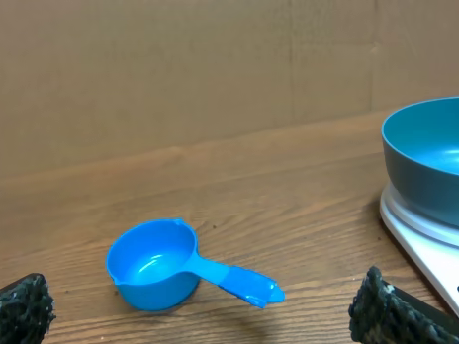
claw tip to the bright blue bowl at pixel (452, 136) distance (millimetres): 369
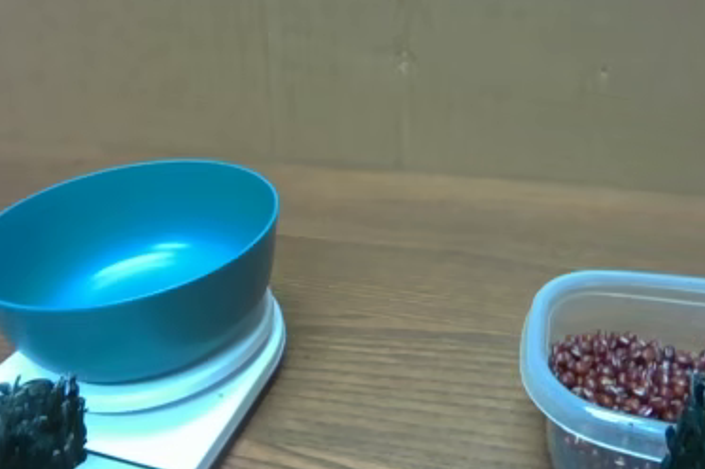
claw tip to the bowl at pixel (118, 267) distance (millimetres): 354
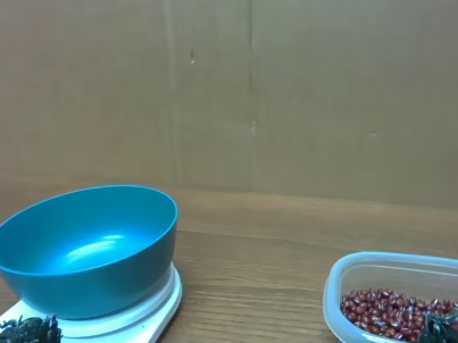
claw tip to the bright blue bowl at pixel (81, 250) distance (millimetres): 354
